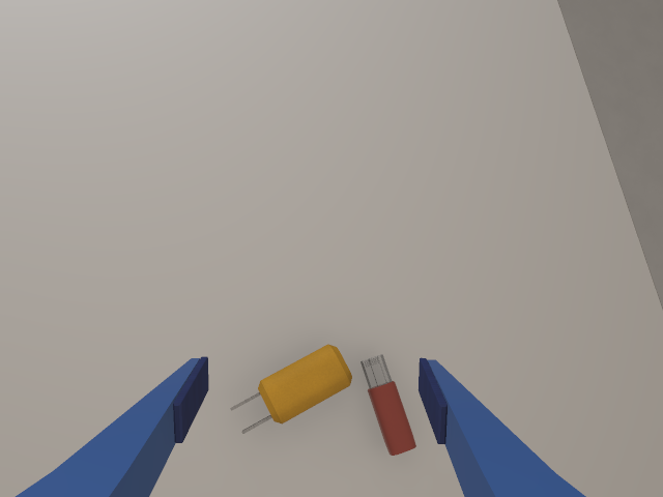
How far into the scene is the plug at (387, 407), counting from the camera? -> The distance between the lens and the plug at (387, 407) is 11.6 inches.
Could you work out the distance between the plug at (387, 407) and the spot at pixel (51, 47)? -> distance from the plug at (387, 407) to the spot at pixel (51, 47) is roughly 11.0 inches
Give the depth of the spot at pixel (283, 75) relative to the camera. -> The spot at pixel (283, 75) sits 13.7 inches from the camera.
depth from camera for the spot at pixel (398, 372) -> From the viewpoint of this photo, the spot at pixel (398, 372) is 12.4 inches away.
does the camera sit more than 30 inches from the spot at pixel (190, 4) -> No
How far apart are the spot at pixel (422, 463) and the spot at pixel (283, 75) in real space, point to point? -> The Euclidean distance from the spot at pixel (422, 463) to the spot at pixel (283, 75) measures 9.3 inches.
